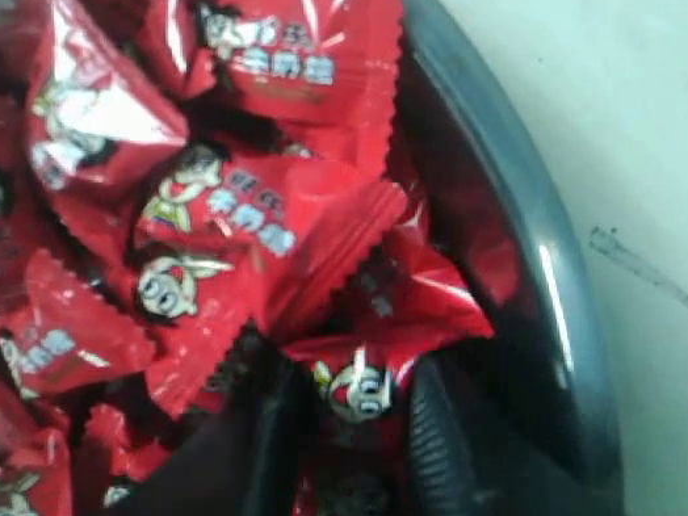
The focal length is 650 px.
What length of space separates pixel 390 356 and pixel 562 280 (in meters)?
0.028

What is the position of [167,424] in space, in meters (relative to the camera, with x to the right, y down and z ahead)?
(-0.033, 0.031, 0.125)

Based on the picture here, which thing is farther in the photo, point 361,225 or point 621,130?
point 621,130

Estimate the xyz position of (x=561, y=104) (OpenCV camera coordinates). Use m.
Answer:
(0.043, -0.031, 0.127)

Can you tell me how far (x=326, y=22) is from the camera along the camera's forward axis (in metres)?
0.091

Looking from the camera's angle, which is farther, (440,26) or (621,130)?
(621,130)

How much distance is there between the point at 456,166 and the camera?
0.100m

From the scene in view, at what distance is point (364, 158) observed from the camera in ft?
0.304

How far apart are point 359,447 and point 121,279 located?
47 millimetres

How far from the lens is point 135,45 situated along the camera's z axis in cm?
9.7

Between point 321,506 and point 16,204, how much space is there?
0.239ft

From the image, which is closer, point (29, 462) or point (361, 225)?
point (361, 225)

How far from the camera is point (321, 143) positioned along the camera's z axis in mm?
98

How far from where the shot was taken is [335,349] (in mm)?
102

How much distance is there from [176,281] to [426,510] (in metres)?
0.051

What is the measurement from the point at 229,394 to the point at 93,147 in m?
0.041

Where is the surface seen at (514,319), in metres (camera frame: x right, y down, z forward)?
(0.026, 0.010, 0.101)

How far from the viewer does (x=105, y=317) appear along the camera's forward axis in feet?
0.349

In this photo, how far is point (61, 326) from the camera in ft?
0.347

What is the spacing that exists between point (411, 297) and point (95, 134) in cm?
5.4

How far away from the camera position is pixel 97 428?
0.402ft
